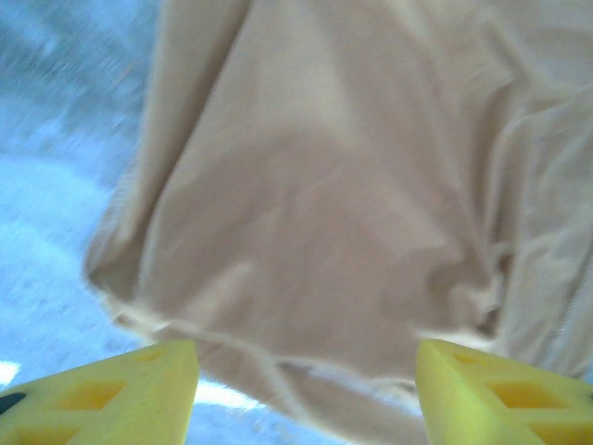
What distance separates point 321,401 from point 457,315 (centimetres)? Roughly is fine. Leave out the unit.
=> 11
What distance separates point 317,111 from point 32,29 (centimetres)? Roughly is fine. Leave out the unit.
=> 13
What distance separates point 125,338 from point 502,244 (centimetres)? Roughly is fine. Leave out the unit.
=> 25
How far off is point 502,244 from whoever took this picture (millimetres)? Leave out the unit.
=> 257
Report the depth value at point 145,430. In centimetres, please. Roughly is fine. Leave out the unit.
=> 7
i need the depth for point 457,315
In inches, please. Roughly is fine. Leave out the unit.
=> 10
